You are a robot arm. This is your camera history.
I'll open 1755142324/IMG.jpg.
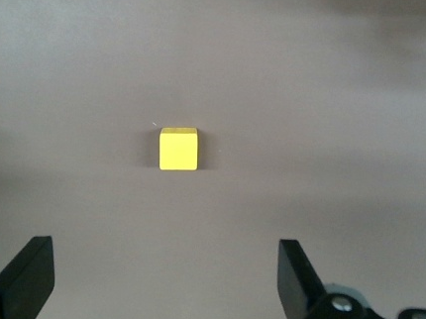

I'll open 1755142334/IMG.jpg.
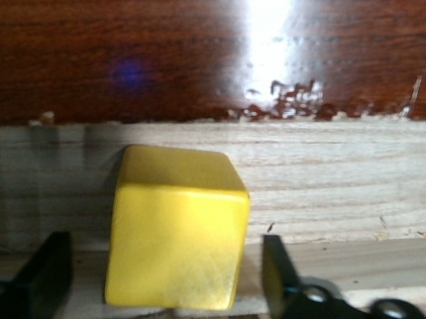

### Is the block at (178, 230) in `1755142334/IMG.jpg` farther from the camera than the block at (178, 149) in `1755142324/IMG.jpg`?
nope

